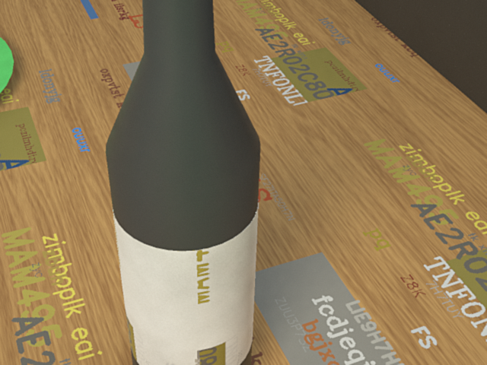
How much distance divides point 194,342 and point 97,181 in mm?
262

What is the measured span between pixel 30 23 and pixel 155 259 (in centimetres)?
56.5

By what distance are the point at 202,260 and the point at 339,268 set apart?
21.6 centimetres

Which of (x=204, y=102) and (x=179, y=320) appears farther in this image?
(x=179, y=320)

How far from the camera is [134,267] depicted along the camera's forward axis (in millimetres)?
375

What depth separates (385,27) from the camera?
0.85 metres

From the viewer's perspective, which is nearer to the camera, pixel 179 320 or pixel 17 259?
pixel 179 320

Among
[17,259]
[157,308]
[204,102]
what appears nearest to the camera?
[204,102]

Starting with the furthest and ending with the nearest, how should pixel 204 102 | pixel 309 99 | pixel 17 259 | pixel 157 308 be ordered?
pixel 309 99, pixel 17 259, pixel 157 308, pixel 204 102

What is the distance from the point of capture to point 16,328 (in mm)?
504

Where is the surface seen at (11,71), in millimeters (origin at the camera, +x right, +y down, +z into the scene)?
(-232, -111, 731)

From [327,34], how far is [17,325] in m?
0.49

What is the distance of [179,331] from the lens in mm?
393

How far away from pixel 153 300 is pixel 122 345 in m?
0.13

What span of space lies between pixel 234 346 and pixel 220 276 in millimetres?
66

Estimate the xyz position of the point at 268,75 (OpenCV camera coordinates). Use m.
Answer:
(0.026, -0.112, 0.763)

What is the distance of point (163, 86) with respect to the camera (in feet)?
1.04

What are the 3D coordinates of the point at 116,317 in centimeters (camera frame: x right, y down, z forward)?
(-8.9, 9.5, 51.2)

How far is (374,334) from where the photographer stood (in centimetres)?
50.6

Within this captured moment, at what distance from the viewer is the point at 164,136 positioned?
0.32 m

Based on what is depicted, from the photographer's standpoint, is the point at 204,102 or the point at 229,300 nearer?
the point at 204,102

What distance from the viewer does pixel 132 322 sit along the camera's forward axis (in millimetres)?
413

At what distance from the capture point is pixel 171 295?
375mm
